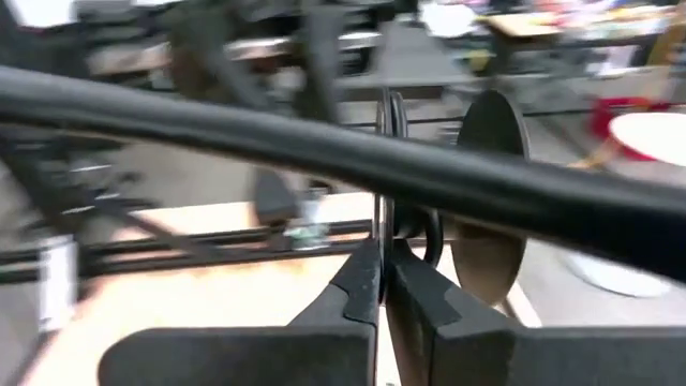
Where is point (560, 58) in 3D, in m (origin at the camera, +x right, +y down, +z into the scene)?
(1.635, -1.052, 2.665)

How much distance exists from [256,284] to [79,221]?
343 millimetres

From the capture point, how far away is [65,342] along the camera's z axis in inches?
21.27

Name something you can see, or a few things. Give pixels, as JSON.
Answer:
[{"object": "reel", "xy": [492, 236]}]

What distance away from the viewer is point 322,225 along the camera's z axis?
27.50 inches

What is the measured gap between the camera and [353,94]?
2.620 ft

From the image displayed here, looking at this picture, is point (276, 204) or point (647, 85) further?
point (647, 85)

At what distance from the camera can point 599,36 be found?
70.85 inches

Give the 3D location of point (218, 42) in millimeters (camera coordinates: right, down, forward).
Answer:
(-67, -77, 174)

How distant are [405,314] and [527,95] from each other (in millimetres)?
3434

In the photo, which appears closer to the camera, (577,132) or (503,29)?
(503,29)

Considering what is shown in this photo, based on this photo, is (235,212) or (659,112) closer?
(235,212)

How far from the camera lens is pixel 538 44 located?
1795 millimetres

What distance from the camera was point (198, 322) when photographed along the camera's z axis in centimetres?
56.0

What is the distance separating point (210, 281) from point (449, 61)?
0.77 metres

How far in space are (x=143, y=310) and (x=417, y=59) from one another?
83.5cm

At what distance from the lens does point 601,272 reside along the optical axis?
5.024 ft

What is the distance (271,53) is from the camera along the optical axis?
0.21m
